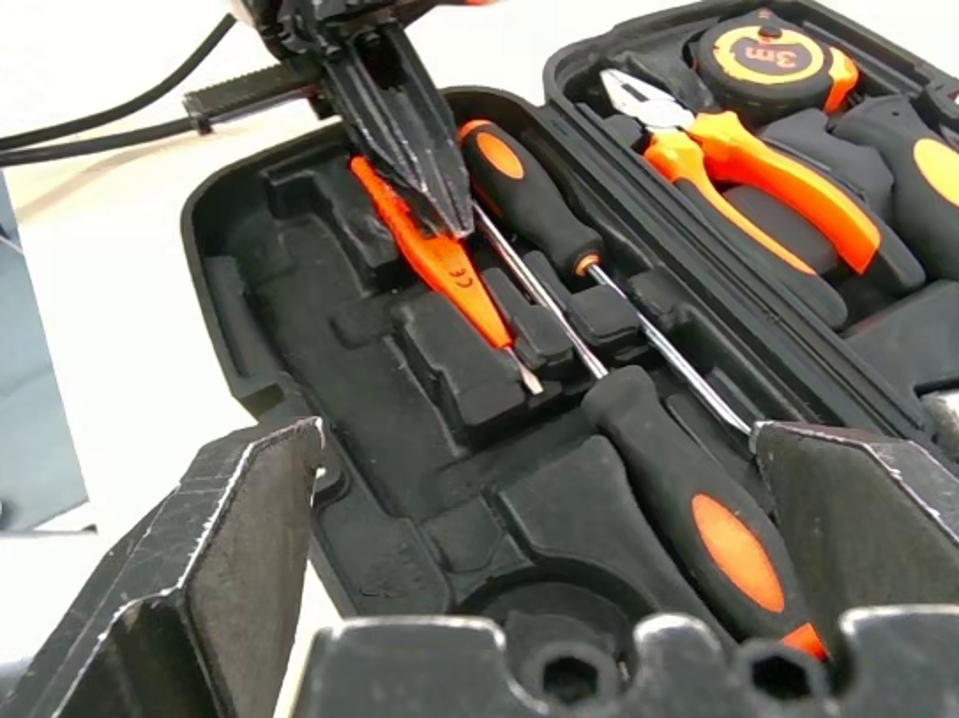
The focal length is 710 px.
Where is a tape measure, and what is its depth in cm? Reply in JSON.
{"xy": [762, 66], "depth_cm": 28.6}
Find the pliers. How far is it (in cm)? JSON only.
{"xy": [703, 149], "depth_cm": 26.4}
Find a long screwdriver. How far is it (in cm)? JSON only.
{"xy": [514, 184], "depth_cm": 25.4}
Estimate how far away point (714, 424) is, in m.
0.209
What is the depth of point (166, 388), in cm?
23.6
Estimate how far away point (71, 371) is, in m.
0.241
